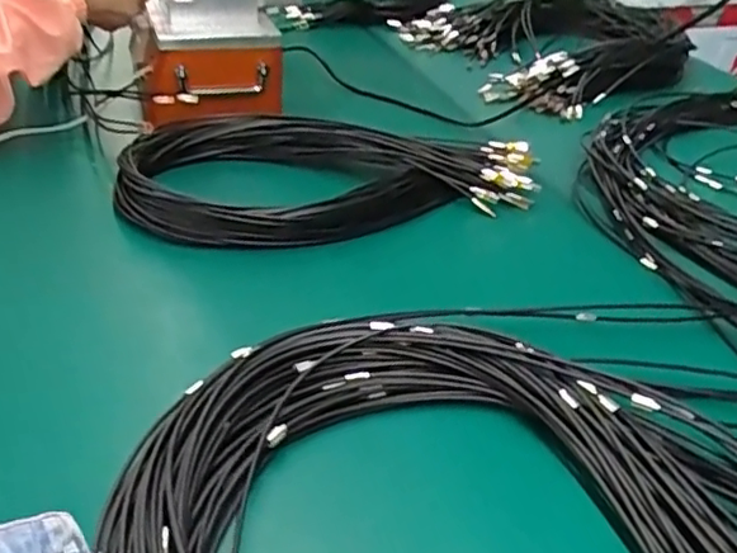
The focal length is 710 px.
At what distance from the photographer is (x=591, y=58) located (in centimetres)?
111.1

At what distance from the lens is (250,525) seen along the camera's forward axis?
0.43 m

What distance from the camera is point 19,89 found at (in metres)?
0.83

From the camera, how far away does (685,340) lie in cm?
65.1

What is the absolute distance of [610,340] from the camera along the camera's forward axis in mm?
641

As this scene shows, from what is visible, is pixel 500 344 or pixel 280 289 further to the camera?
pixel 280 289

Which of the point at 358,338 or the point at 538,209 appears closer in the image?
the point at 358,338

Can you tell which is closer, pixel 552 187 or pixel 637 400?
pixel 637 400

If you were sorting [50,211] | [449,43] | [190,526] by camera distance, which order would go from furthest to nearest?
1. [449,43]
2. [50,211]
3. [190,526]

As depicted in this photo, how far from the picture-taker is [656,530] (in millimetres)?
419

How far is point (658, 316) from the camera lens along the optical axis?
63.3cm

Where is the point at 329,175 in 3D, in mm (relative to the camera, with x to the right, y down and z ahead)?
(-47, -119, 846)

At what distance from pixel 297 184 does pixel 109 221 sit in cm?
21.5

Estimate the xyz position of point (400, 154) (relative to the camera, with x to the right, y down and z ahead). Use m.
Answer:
(0.037, -0.143, 0.834)

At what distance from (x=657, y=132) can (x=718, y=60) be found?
4.215 ft

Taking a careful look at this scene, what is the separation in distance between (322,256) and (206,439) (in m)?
0.32

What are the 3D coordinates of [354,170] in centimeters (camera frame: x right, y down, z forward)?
(-1.6, -12.4, 83.4)

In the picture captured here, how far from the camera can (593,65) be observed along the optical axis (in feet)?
3.62

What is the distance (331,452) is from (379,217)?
31.2 cm

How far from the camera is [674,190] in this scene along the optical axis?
854mm

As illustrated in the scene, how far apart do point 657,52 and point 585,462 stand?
0.86 m

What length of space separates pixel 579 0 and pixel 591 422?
4.005 ft

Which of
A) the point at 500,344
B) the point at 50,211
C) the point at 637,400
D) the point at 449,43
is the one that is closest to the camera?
the point at 637,400
